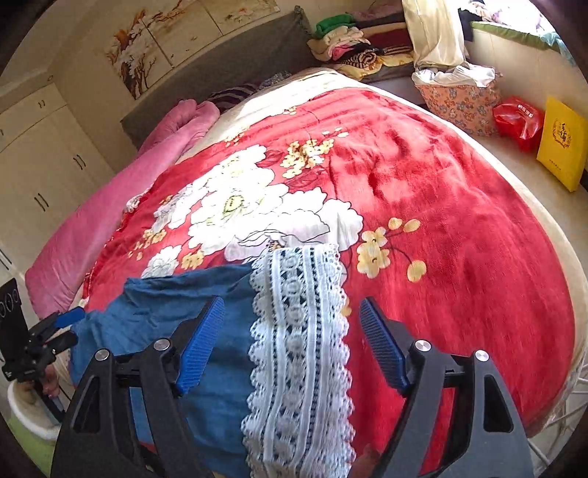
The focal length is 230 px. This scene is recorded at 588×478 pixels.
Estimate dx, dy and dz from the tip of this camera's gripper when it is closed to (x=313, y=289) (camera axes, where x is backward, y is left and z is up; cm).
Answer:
(-2.7, -1.4, 0.3)

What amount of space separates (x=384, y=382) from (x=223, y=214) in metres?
0.28

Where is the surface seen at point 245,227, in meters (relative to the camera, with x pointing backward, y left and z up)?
(-0.260, 0.055, 0.016)

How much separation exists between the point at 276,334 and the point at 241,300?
0.154ft

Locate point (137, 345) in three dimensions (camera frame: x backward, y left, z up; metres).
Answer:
(-0.205, 0.187, -0.125)

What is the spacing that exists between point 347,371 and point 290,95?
94.6cm

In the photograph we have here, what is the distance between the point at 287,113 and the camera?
0.54 meters

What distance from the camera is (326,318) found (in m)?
0.14

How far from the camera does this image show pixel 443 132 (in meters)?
0.20

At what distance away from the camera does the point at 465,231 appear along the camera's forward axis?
0.14m

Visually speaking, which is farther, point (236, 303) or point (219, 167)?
point (219, 167)

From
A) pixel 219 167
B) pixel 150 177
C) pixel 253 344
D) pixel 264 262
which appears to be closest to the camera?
pixel 253 344

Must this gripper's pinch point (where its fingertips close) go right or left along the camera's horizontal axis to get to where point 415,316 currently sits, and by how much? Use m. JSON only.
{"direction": "right", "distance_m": 0.080}

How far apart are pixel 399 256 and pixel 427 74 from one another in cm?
140.7

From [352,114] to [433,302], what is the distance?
13.55 inches

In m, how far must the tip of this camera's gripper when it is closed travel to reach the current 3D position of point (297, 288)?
0.03

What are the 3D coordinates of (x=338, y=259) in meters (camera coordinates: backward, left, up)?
(-0.183, -0.038, -0.015)

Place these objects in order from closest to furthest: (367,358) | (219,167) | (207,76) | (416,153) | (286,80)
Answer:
(367,358) < (416,153) < (219,167) < (286,80) < (207,76)

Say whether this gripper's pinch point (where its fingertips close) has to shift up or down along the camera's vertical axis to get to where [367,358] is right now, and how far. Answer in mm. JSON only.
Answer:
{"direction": "down", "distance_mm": 38}

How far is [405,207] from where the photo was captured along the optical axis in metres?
0.18

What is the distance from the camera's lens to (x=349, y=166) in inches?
9.68

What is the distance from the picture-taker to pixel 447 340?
4.19 inches

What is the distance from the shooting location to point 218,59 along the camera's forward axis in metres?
1.44

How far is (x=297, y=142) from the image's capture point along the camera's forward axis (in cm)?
35.4

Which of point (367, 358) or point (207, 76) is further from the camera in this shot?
point (207, 76)
